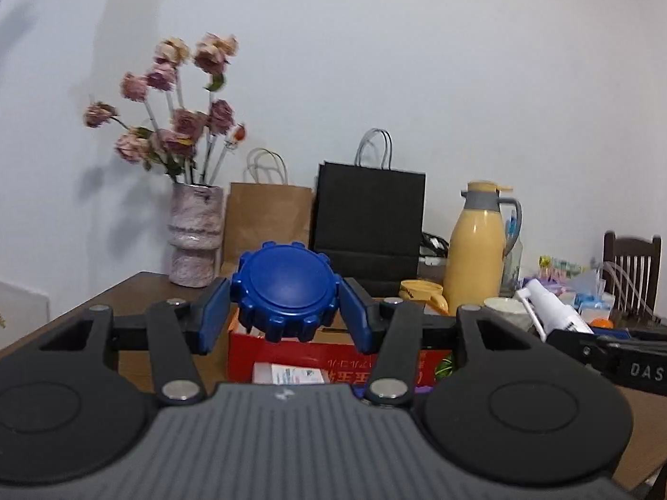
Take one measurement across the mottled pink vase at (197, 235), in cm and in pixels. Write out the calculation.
True size ≈ 11.8 cm
Opposite edges: (170, 234), (221, 237)
Size in pixels = √((221 − 170)² + (237 − 234)²) = 51 px
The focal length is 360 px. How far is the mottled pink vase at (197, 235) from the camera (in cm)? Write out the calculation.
Depth = focal length × true size ÷ size in pixels = 360 × 11.8 ÷ 51 = 83.3 cm
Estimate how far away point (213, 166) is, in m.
0.897
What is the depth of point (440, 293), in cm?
67.5
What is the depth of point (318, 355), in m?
0.379
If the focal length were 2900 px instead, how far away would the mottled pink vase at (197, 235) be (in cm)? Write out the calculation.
Depth = focal length × true size ÷ size in pixels = 2900 × 11.8 ÷ 51 = 671.0 cm
